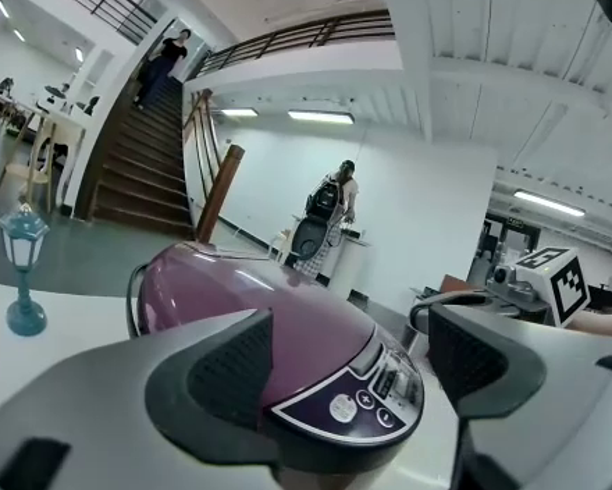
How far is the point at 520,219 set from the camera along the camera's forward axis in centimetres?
294.1

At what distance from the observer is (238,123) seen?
185.03 inches

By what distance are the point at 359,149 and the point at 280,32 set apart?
107.87 inches

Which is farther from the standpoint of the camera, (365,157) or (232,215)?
(232,215)

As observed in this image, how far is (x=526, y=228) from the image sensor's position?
326.5 centimetres

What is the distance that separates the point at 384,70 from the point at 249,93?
3.061 m

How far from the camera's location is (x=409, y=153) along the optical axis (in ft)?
8.218

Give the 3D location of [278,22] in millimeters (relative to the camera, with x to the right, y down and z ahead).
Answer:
(-1284, -6831, 4520)

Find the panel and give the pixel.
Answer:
(358, 390)

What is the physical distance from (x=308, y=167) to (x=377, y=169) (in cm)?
122.9

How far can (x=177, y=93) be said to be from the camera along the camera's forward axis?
3.885 metres

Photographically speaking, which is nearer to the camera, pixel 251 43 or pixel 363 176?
pixel 363 176

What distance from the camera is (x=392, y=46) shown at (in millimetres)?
1370

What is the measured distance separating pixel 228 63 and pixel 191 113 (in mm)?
1387

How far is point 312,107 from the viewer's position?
10.390 ft

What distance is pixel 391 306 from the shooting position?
2571 millimetres

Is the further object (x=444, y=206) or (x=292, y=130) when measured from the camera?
(x=292, y=130)

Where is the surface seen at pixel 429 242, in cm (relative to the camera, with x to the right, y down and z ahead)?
(152.2, 1.8, 234.9)
